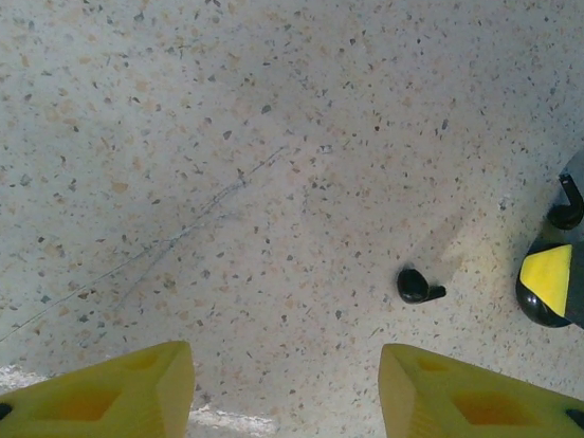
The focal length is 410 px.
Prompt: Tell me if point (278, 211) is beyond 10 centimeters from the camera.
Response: Yes.

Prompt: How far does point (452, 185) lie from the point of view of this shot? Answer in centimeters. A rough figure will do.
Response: 21 centimeters.

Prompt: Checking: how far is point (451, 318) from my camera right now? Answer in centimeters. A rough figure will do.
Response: 23 centimeters.

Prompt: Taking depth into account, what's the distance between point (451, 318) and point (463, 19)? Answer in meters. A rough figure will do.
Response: 0.15 meters.

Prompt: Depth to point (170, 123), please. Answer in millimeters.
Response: 144 millimeters.

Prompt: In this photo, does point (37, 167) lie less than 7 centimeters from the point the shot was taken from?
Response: No.

